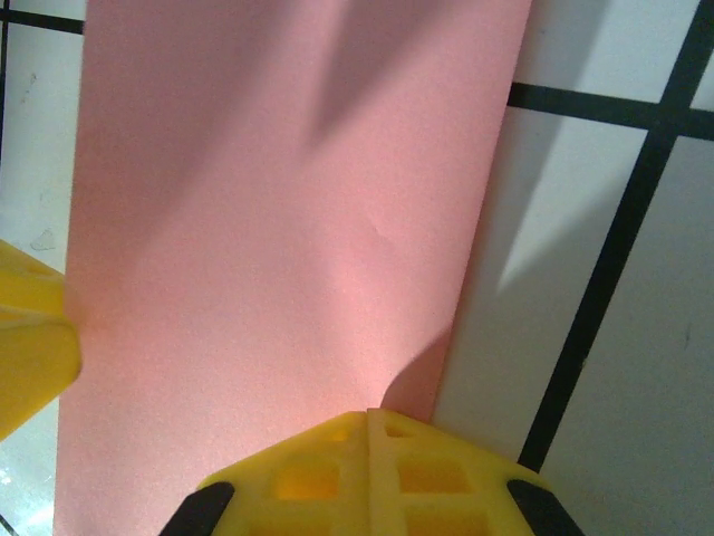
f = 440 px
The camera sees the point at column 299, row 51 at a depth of 9 cm.
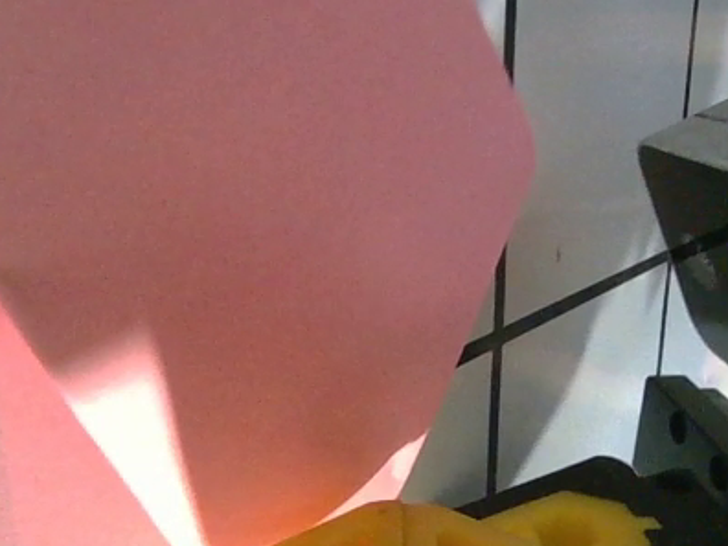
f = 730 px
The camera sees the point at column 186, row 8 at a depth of 8 cm.
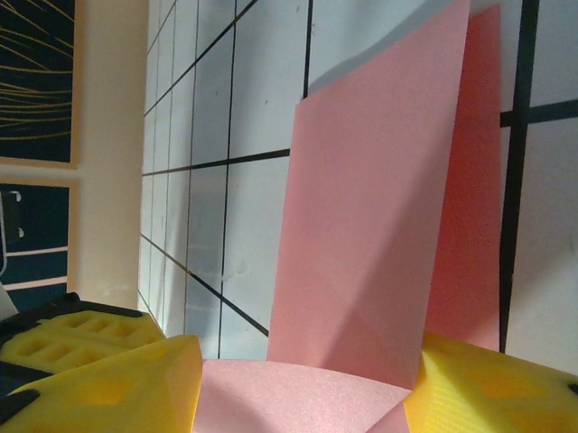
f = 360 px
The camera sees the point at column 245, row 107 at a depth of 23 cm.
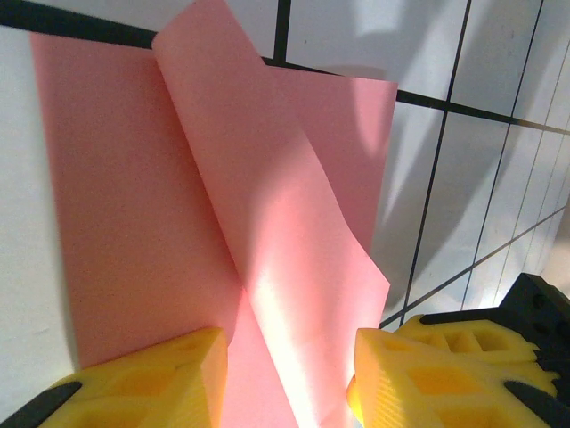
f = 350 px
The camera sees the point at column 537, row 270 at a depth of 49 cm.
